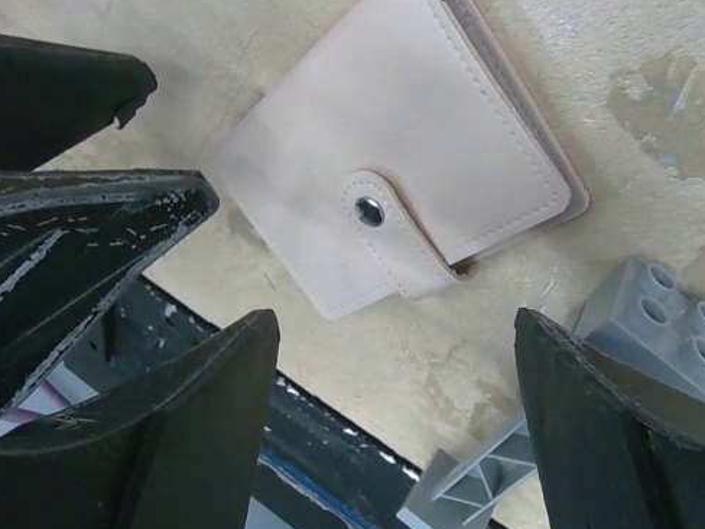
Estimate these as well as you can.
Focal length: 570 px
range to the spot at [461, 471] ... 20.2 centimeters
the spot at [211, 96] observed depth ... 20.9 centimeters
distant one of the spot at [647, 363], the spot at [15, 46] ... the spot at [15, 46]
relative depth the spot at [389, 434] wrt the spot at [201, 435] ... 15.7 centimeters
the spot at [647, 363] to the spot at [217, 525] straight line ... 10.0 centimeters
